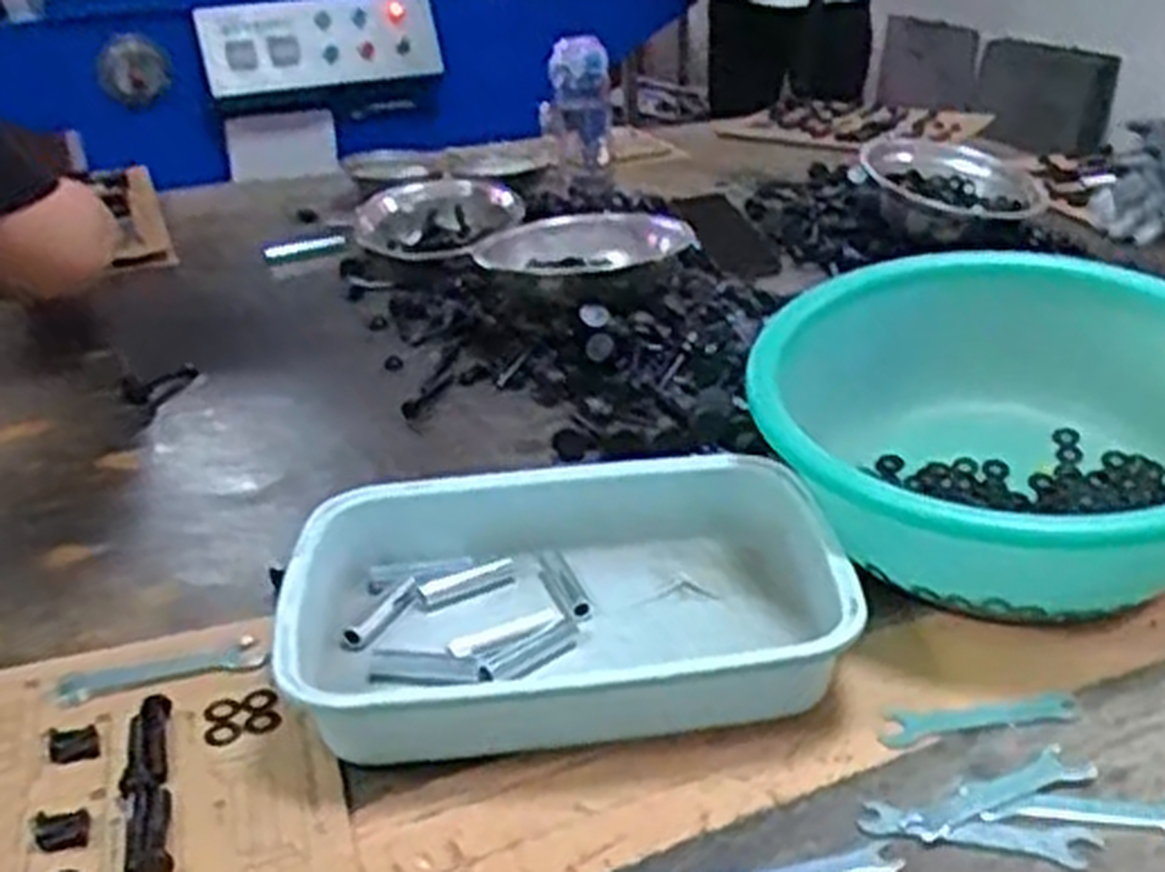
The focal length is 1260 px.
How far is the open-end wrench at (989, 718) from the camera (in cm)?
69.0
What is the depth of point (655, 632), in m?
0.723
